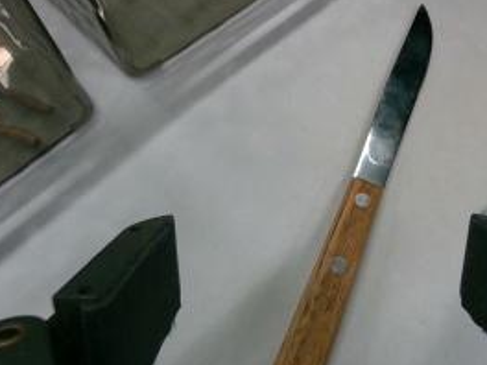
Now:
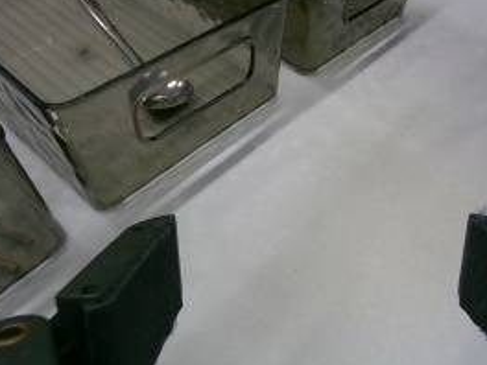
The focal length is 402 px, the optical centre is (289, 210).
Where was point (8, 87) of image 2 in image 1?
out of view
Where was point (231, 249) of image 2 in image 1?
[295, 132]
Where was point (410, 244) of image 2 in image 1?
out of view
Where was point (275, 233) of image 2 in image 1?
[352, 114]
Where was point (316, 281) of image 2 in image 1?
[402, 176]
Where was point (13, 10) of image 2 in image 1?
out of view
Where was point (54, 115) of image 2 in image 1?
out of view
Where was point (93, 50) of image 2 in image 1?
out of view
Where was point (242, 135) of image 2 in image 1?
out of view
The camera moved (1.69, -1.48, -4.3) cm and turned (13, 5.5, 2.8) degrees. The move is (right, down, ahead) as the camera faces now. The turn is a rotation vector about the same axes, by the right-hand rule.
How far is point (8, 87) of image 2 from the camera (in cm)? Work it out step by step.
Match in image 1: out of view, so can't triangulate
Estimated depth ≈ 18.0 cm
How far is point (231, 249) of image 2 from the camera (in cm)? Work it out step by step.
Match in image 1: (295, 132)
Lens distortion: small
Without the rotation = (295, 132) rotated by (-13, -5.5, -2.8) degrees = (255, 225)
Shift in x = 255 - 231 = 24 px
Pixels from centre = 255 - 289 = -34 px
Depth = (focal length × move right - pixels from centre × move ahead) / shift = (402 × 1.69 - (-34) × (-4.3)) / 24 = (679.38 - 146.2) / 24 = 533.18 / 24 = 22.2 cm
